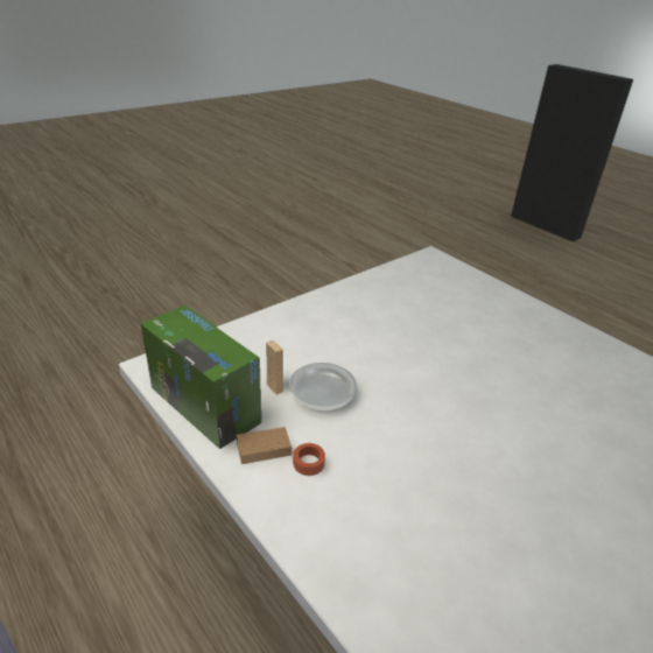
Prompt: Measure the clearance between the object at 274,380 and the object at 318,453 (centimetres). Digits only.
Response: 13.5

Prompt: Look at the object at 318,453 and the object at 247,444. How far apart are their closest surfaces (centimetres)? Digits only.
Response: 0.6

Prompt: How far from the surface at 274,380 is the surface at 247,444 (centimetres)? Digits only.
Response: 14.1

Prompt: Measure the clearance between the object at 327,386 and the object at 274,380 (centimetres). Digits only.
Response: 1.0

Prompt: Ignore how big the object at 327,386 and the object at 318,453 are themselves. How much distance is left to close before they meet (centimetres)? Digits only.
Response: 7.8

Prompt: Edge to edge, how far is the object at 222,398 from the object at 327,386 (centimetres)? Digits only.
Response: 6.7

